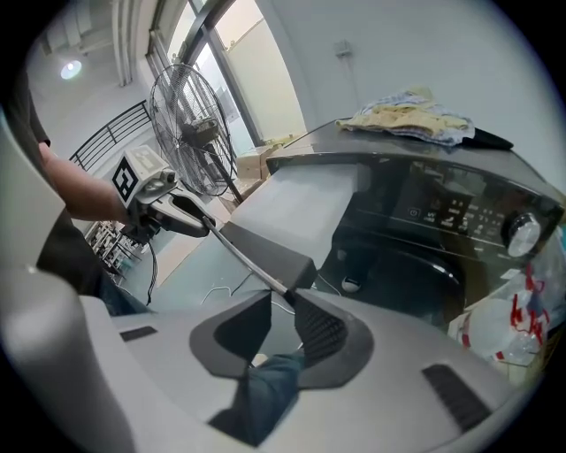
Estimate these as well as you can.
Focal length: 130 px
Input: Let me know the depth of the thin bar at (240, 257).
Output: It's roughly 0.134 m from the lens.
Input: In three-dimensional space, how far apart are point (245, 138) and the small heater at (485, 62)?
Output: There isn't a small heater in this view.
Input: distance camera point (291, 166)
Output: Around 0.261 m.
